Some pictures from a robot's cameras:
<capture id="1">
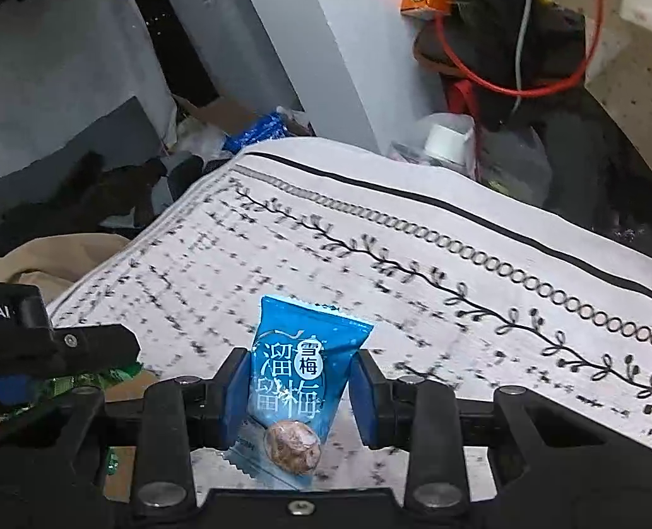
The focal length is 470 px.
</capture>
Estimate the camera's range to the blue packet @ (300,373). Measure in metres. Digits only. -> 0.132
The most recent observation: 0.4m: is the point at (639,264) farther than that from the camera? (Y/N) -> N
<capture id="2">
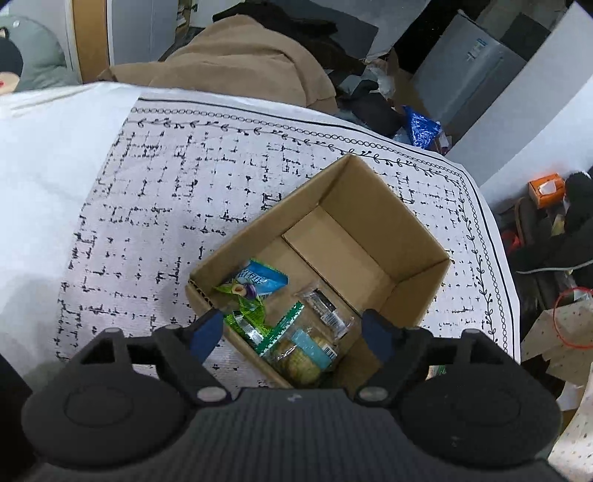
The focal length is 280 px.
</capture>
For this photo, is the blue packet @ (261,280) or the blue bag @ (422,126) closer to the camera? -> blue packet
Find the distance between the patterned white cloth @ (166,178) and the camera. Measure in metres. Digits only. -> 0.300
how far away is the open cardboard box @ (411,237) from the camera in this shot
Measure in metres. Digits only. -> 0.270
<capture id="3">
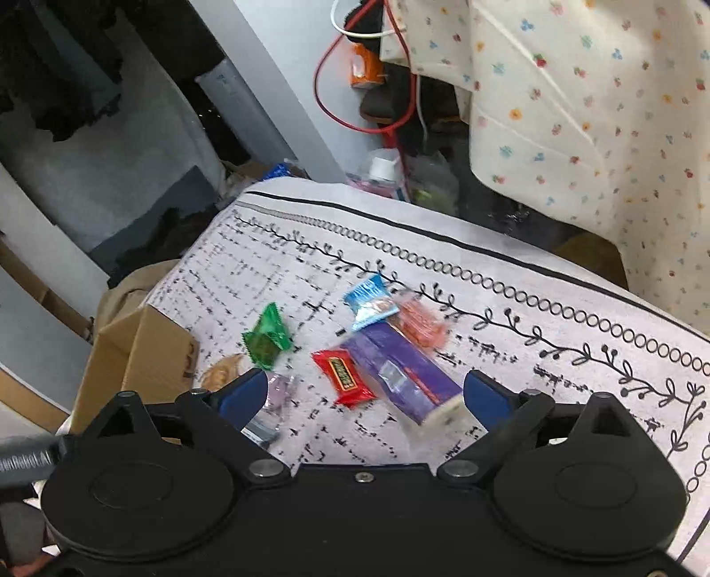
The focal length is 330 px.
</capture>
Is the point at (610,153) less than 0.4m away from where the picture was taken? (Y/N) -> Y
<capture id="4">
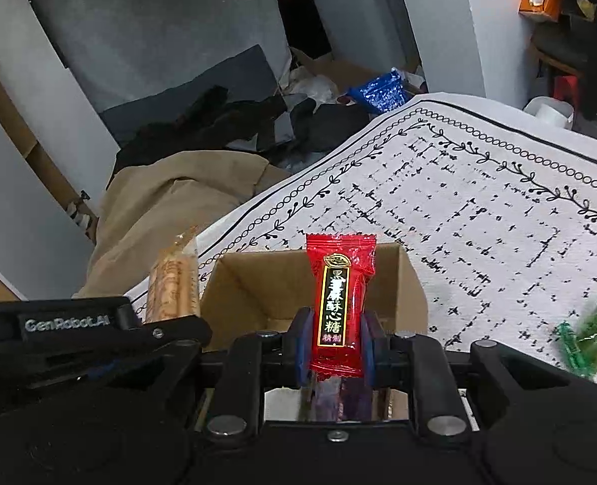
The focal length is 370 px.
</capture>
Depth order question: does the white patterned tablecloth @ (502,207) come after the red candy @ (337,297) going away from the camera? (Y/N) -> Y
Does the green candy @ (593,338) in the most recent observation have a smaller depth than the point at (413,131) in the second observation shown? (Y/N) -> Y
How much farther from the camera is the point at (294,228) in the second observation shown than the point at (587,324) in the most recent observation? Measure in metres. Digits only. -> 0.114
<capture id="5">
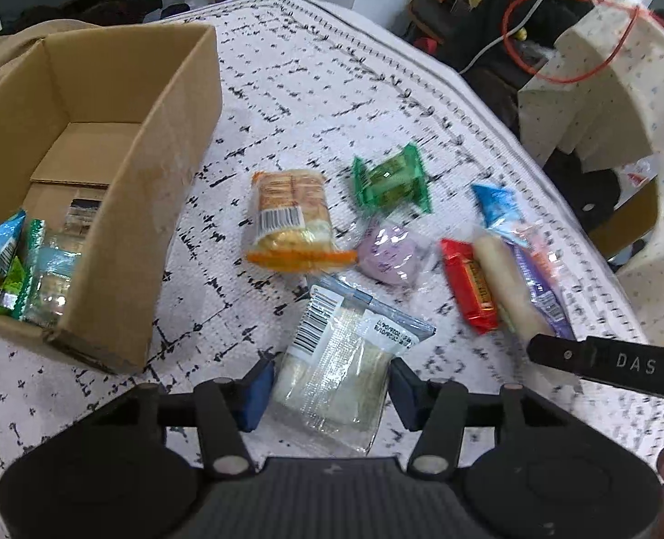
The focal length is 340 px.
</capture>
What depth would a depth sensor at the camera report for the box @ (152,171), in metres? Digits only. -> 0.136
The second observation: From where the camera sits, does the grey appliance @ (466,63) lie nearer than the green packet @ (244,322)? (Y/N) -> N
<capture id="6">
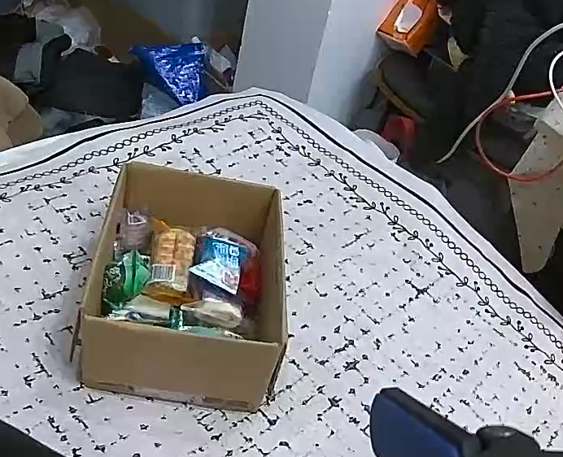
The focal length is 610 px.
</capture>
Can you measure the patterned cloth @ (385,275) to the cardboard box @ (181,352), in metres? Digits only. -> 0.303
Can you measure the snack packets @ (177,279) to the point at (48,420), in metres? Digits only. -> 0.167
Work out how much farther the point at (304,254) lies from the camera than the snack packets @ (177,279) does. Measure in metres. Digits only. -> 0.138
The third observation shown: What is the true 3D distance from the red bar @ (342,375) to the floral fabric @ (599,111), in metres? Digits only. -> 0.268
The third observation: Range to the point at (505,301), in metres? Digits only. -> 0.251
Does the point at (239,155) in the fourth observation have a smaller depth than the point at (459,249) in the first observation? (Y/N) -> N
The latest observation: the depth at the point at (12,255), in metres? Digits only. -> 0.553
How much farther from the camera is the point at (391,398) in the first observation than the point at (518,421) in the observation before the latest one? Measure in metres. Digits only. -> 0.030
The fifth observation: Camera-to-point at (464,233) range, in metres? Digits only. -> 0.256
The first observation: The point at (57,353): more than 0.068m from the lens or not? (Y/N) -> Y
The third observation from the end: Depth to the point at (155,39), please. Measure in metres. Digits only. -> 1.516
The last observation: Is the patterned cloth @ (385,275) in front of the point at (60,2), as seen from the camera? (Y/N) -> Y
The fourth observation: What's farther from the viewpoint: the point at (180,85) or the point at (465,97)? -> point at (180,85)
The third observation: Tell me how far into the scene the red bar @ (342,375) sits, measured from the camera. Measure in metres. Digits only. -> 0.266
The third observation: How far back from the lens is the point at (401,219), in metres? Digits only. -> 0.362
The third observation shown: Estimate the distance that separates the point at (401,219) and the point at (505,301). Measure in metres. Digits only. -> 0.159
